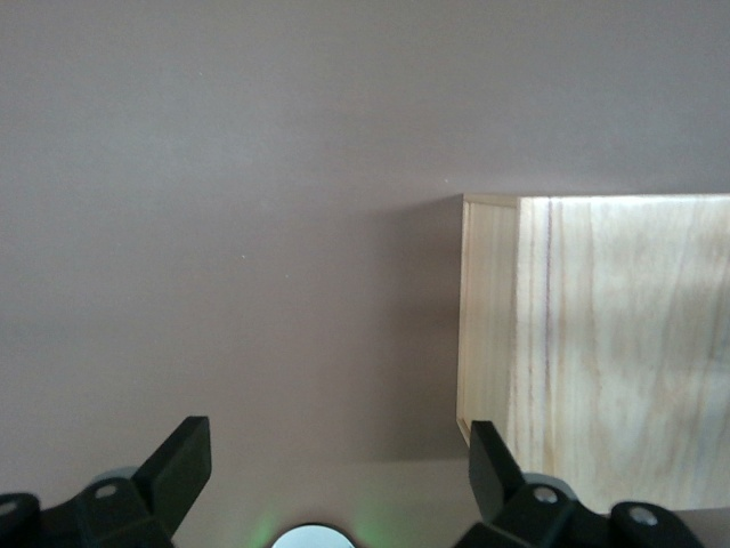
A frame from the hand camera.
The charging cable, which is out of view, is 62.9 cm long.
Which of the box seen at (605, 343) or the spot at pixel (348, 454) is the shorter distance from the camera? Answer: the box seen at (605, 343)
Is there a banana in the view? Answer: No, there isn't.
What distance separates the spot at pixel (147, 216) from the camera? I need it in m. Answer: 0.601 meters
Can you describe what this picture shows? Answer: A pale wooden box sits at the right on a plain greyish surface, with two black gripper fingers and part of a round white object along the bottom edge.
how far the box seen at (605, 343) from the spot at pixel (346, 349)
I need it in m. Answer: 0.344 meters
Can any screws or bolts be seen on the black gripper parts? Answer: Yes, several.
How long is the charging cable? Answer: The charging cable is 62.9 cm long.
